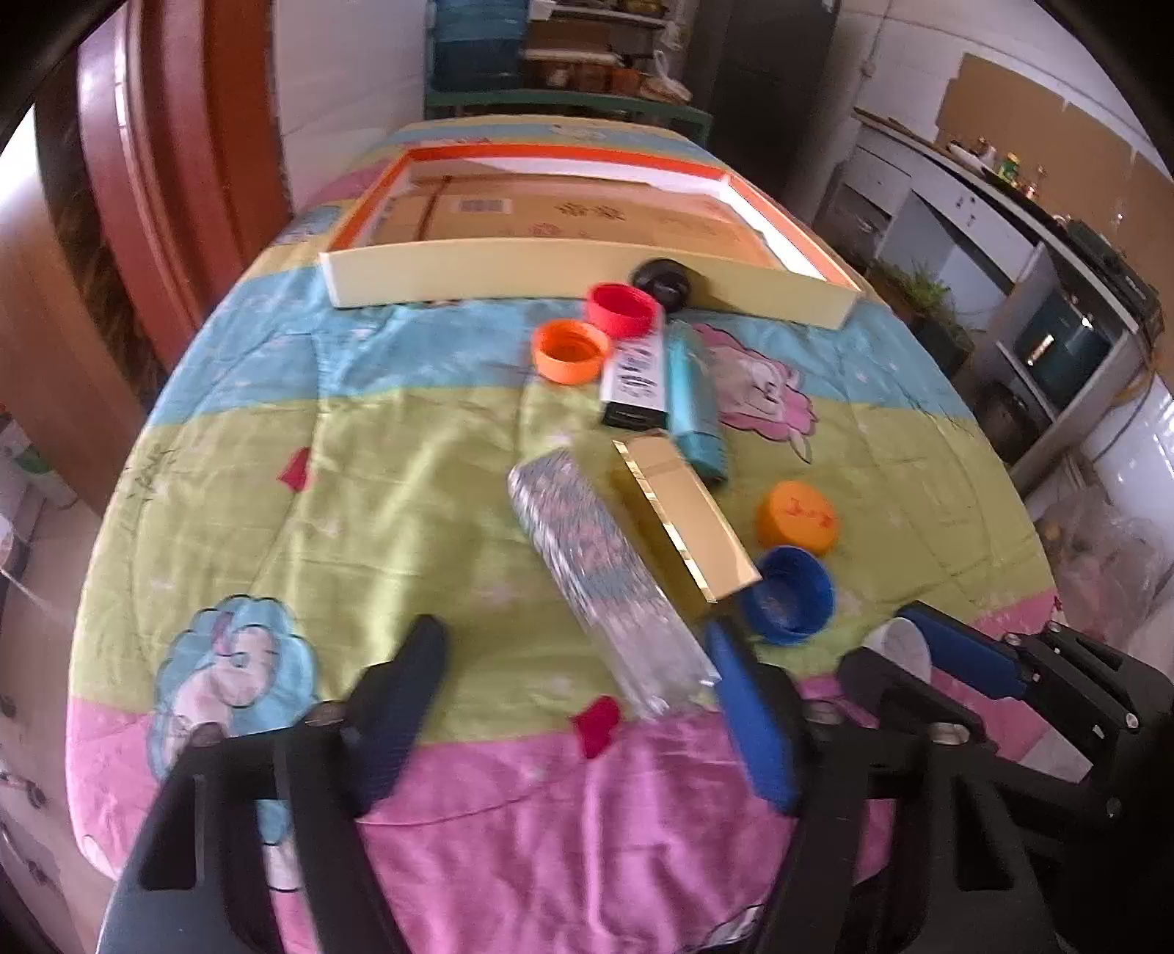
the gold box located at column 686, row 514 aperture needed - 0.024 m
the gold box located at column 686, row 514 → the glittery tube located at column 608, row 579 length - 0.032 m
